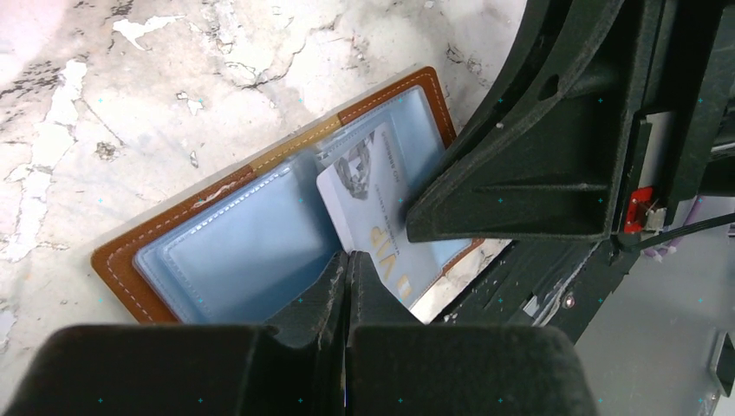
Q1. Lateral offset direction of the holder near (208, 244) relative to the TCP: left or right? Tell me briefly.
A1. left

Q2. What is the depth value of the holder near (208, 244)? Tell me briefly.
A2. Looks like 0.130 m.

